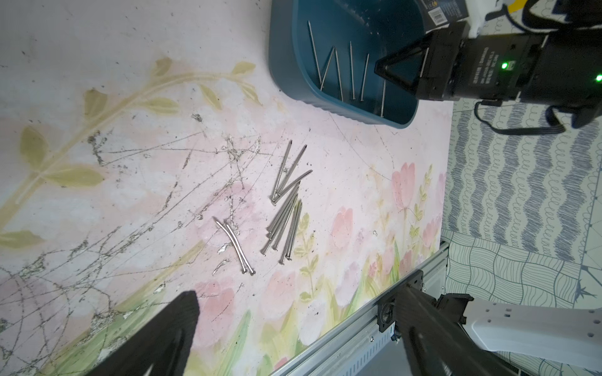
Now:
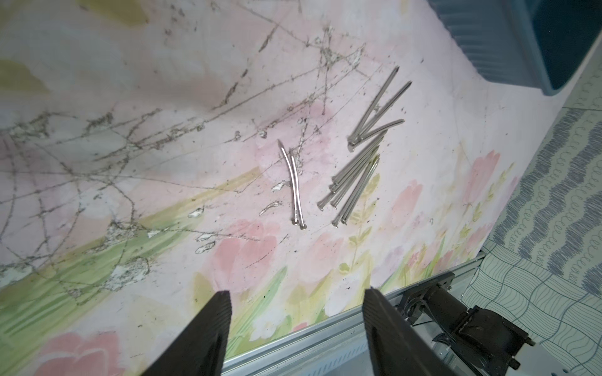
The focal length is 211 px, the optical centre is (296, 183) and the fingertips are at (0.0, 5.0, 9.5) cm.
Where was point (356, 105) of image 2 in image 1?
[268, 174]
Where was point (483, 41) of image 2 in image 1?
[341, 112]
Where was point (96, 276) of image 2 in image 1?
[85, 363]
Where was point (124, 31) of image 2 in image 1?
[90, 190]
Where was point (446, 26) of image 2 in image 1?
[316, 107]
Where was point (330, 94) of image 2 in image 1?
[244, 174]
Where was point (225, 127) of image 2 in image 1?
[169, 222]
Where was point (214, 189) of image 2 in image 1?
[170, 267]
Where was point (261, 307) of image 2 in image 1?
[236, 353]
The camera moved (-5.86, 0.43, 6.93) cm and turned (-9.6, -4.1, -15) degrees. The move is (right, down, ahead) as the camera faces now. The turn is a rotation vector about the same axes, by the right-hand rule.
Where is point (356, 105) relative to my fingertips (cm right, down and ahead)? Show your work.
Match in image 1: (268, 174)
Lens distortion: small
Corrected for the turn = (268, 174) rotated by (9.6, 4.1, 15) degrees = (291, 133)
Parallax in x = 291 - 356 = -65 px
Pixels from centre = 291 - 296 = -5 px
Depth = (focal length * move right - pixels from centre * move ahead) / parallax = (211 * (-5.86) - (-5) * 6.93) / (-65) = (-1236.46 - (-34.65)) / (-65) = -1201.81 / (-65) = 18.5 cm
Right of the camera ≈ 5.3 cm
Down from the camera ≈ -6.4 cm
From the fingertips = (right, down, depth) - fingertips = (5.3, -6.4, 18.5) - (0.0, 5.0, 9.5) = (5.3, -11.4, 9.0) cm
Between the fingers? no
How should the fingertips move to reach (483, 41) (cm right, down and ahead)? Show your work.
Match in image 1: (341, 112)
Lens distortion: small
Corrected for the turn = (341, 112) rotated by (9.6, 4.1, 15) degrees = (384, 86)
Parallax in x = 384 - 483 = -99 px
Pixels from centre = 384 - 296 = 88 px
Depth = (focal length * move right - pixels from centre * move ahead) / parallax = (211 * (-5.86) - 88 * 6.93) / (-99) = (-1236.46 - 609.84) / (-99) = -1846.3 / (-99) = 18.6 cm
Right of the camera ≈ 16.5 cm
Down from the camera ≈ -11.7 cm
From the fingertips = (right, down, depth) - fingertips = (16.5, -11.7, 18.6) - (0.0, 5.0, 9.5) = (16.5, -16.7, 9.1) cm
Between the fingers? no
